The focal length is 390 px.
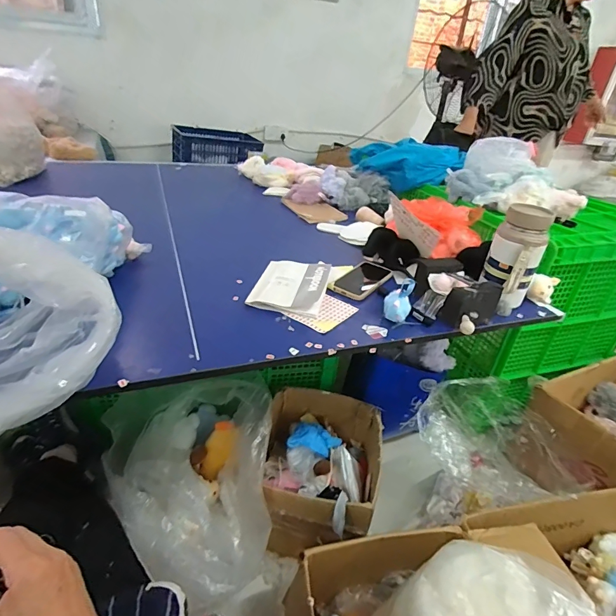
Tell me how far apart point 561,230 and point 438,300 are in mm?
456

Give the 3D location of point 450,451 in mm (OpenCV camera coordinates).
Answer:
(290, 293, 794)

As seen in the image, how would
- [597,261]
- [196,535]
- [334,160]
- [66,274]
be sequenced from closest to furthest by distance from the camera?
[66,274] < [196,535] < [597,261] < [334,160]

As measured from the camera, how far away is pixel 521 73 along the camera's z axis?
1.56 m

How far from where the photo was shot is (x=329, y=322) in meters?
0.72

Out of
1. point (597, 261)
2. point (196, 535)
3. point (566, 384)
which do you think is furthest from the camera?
point (566, 384)

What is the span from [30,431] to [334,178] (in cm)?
108.2

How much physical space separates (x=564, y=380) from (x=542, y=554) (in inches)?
22.20

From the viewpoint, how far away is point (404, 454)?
116.1 centimetres

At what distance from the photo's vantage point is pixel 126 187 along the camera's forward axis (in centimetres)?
128.6

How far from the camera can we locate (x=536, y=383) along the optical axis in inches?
40.66

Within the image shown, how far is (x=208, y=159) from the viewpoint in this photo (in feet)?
7.54

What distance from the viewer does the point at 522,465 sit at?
2.911 ft

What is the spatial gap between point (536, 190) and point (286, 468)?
945 millimetres

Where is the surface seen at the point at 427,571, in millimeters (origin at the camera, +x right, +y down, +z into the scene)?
(163, 359, 532)

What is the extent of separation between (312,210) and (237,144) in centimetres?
132.1

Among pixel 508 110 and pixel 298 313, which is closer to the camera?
pixel 298 313

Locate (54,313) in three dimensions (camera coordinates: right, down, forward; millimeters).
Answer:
(-368, 8, 568)

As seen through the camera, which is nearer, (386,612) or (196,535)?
(386,612)

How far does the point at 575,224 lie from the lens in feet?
3.40

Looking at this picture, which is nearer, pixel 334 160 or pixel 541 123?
pixel 541 123

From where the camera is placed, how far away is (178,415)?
95.7 cm

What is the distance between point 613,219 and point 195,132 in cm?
201.3
